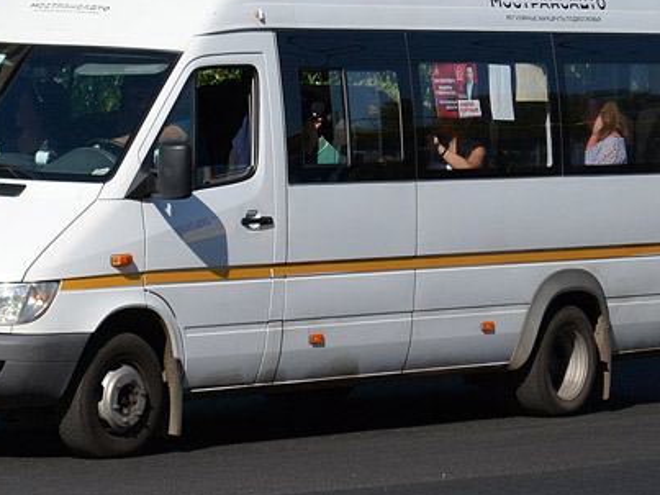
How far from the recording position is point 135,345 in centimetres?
1028

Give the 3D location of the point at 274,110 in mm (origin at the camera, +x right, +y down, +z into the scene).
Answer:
(-283, -696, 11016)

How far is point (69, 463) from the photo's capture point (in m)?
10.2

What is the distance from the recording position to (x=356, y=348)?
37.5 feet

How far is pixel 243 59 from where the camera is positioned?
10939 millimetres

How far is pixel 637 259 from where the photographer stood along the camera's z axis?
43.0 feet

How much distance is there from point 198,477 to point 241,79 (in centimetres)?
218

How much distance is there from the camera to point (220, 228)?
10.7 m

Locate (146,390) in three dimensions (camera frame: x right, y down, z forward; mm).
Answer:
(-881, 689, 10406)

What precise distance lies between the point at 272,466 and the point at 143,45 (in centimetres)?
218

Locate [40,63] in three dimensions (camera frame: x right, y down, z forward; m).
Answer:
(-1.46, -0.93, 10.83)

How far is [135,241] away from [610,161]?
3.78 m

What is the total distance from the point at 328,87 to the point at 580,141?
2041 mm

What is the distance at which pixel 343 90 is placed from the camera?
37.5 ft

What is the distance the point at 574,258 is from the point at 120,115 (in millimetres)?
3312

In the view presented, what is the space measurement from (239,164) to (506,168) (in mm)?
2010

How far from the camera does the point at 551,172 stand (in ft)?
41.1

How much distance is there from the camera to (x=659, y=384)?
1469 cm
